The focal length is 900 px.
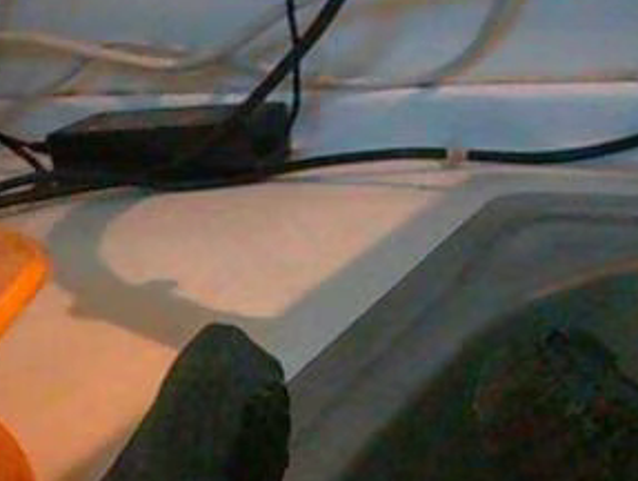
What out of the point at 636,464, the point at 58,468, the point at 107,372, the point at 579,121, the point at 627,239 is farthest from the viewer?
the point at 579,121

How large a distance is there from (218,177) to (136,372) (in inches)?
8.10

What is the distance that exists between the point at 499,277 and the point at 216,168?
0.660 feet

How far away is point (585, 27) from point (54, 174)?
0.29 meters

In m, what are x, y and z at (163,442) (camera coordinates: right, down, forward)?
(-0.013, 0.017, 0.075)

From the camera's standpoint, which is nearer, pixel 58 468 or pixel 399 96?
pixel 58 468

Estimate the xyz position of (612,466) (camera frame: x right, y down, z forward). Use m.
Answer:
(0.025, 0.019, 0.073)

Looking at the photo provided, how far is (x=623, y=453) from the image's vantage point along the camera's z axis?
0.07 metres

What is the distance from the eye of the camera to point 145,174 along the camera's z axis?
0.49m

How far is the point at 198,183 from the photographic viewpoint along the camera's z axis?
0.47 meters

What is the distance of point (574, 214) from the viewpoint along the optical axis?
0.37 meters

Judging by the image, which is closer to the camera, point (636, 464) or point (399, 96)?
point (636, 464)

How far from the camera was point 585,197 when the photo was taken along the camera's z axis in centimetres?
37.9

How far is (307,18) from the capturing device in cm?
46.2

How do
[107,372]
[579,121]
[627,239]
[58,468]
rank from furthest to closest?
1. [579,121]
2. [627,239]
3. [107,372]
4. [58,468]

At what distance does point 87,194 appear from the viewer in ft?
1.63

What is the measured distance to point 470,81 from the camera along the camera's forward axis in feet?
1.50

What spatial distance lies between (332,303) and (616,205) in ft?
0.43

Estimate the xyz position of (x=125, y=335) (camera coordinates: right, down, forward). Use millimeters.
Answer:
(-70, 34, 318)

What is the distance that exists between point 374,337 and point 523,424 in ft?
0.66

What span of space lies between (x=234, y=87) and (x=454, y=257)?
0.705 feet

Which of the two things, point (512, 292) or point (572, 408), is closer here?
point (572, 408)

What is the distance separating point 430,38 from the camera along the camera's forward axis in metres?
0.46
